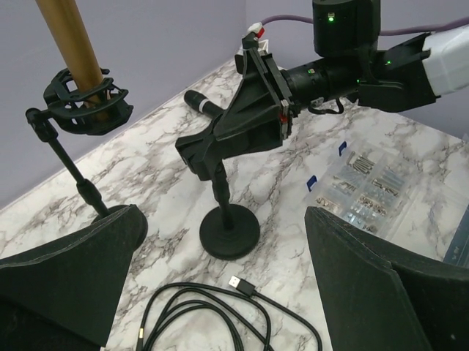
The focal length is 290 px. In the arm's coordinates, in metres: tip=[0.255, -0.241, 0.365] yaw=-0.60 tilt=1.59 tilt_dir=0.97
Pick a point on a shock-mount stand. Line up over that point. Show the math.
Shock-mount stand: at (72, 109)
Where the gripper would land: (243, 348)
Gap right in the image ~ -0.180 m
Gap up in the image ~ 0.183 m
Image right, in the arm's axes = (cos(yaw), sin(yaw)) = (cos(-0.60), sin(-0.60)) = (0.825, -0.565)
Image up, in the arm's axes = (-sin(yaw), cos(yaw)) = (0.565, 0.825)
Move = gap right * image right + gap up * image up = -0.180 * (0.825, -0.565) + 0.183 * (0.565, 0.825) = (-0.045, 0.253) m
Goal = tip + move = (0.255, -0.241) + (-0.045, 0.253) = (0.210, 0.012) m
Length of the move = sqrt((-0.045)**2 + 0.253**2) = 0.257 m
Already lined up (within 0.02 m)? 0.257 >= 0.02, so no
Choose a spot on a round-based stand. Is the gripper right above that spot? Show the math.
Round-based stand: at (227, 244)
Where the gripper would land: (243, 348)
Gap right in the image ~ -0.024 m
Gap up in the image ~ 0.151 m
Image right, in the arm's axes = (cos(yaw), sin(yaw)) = (cos(-0.60), sin(-0.60)) = (0.825, -0.565)
Image up, in the arm's axes = (-sin(yaw), cos(yaw)) = (0.565, 0.825)
Move = gap right * image right + gap up * image up = -0.024 * (0.825, -0.565) + 0.151 * (0.565, 0.825) = (0.066, 0.138) m
Goal = tip + move = (0.255, -0.241) + (0.066, 0.138) = (0.321, -0.103) m
Length of the move = sqrt(0.066**2 + 0.138**2) = 0.153 m
Lined up (within 0.02 m)? 0.153 >= 0.02, so no
